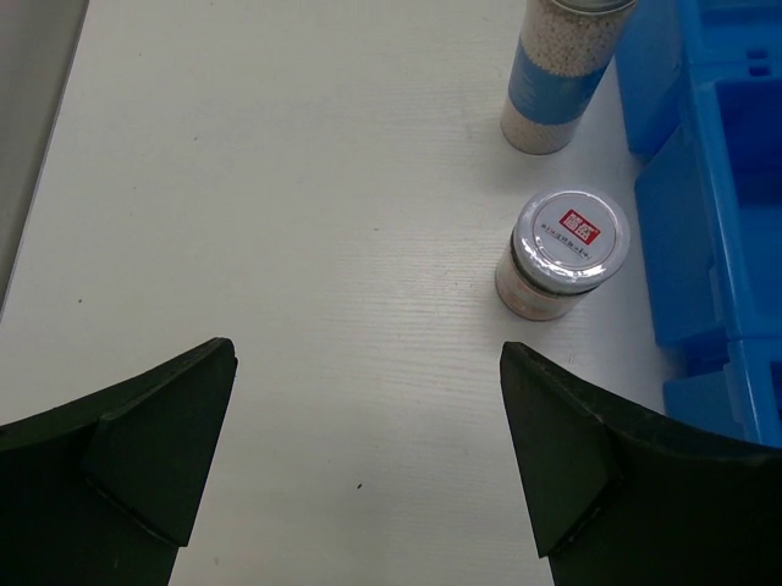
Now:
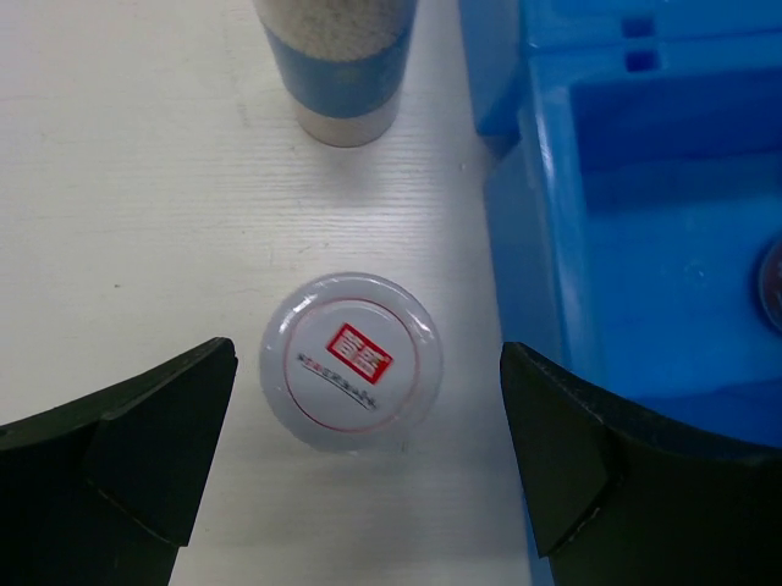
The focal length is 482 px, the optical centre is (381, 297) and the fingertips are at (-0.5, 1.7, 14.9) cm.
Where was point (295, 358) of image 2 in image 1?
[540, 226]
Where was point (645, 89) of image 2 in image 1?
[763, 89]
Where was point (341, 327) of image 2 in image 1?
[568, 211]
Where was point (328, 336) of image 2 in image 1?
[560, 215]
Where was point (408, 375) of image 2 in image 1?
[609, 246]
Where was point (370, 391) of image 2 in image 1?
[585, 248]
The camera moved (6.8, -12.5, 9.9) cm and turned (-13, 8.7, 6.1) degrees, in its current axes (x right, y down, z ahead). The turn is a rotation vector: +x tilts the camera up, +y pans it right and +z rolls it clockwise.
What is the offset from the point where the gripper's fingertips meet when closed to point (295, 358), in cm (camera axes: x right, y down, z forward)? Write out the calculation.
Match in image 1: (540, 226)
Lens distortion: small
With the camera's turn undone = (540, 226) rotated by (13, -8.7, -6.1) degrees = (455, 100)
Shift in y = 100 − 358 = -258 px
Pixels from centre = 100 − 297 = -197 px
Depth = (focal length × move down − pixels from centre × move ahead) / shift = (482 × (-12.5) − (-197) × 9.9) / (-258) = (-6025 − (-1950.3)) / (-258) = -4074.7 / (-258) = 15.8 cm
Right of the camera = (x − centre x) × depth / focal length = (295 − 381) × 15.8 / 482 = -2.8 cm
Down from the camera = (y − centre y) × depth / focal length = (358 − 297) × 15.8 / 482 = 2.0 cm
Offset = (right, down, depth) − fingertips = (-2.8, 2.0, 15.8) − (-0.5, 1.7, 14.9) = (-2.3, 0.3, 0.9) cm
Between the fingers? maybe
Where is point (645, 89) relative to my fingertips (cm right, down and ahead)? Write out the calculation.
Match in image 1: (763, 89)
Lens distortion: small
With the camera's turn undone = (763, 89) rotated by (13, -8.7, -6.1) degrees = (668, -65)
Shift in y = -65 − 89 = -154 px
Pixels from centre = -65 − 297 = -362 px
Depth = (focal length × move down − pixels from centre × move ahead) / shift = (482 × (-12.5) − (-362) × 9.9) / (-154) = (-6025 − (-3583.8)) / (-154) = -2441.2 / (-154) = 15.9 cm
Right of the camera ≈ 8.9 cm
Down from the camera ≈ -6.9 cm
Offset = (right, down, depth) − fingertips = (8.9, -6.9, 15.9) − (-0.5, 1.7, 14.9) = (9.4, -8.6, 1.0) cm
Between the fingers? no
